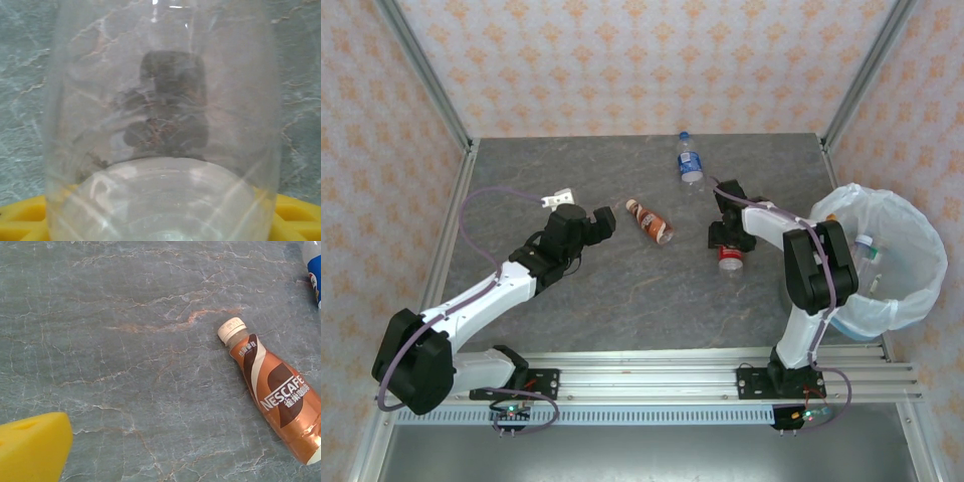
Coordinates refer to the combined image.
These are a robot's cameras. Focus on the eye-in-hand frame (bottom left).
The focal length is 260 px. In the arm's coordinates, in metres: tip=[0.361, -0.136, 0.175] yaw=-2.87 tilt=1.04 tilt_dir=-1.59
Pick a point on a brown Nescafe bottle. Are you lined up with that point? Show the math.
Brown Nescafe bottle: pixel (281, 398)
Spot straight below the gripper: (120, 455)
Gap right in the picture ≈ 0.138 m
Gap up in the picture ≈ 0.051 m
Picture right, in the arm's axes = (cos(yaw), sin(yaw)) = (cos(-2.87), sin(-2.87)) = (-0.963, -0.268)
Picture up, in the arm's axes = (-sin(yaw), cos(yaw)) = (0.268, -0.963)
Move = gap right × picture right + gap up × picture up = 0.138 × (-0.963, -0.268) + 0.051 × (0.268, -0.963) = (-0.119, -0.086) m
Target = tip + move = (0.361, -0.136) + (-0.119, -0.086) = (0.242, -0.222) m
Distance to move = √((-0.119)² + (-0.086)²) = 0.147 m
Lined up (within 0.02 m)? 0.147 ≥ 0.02, so no
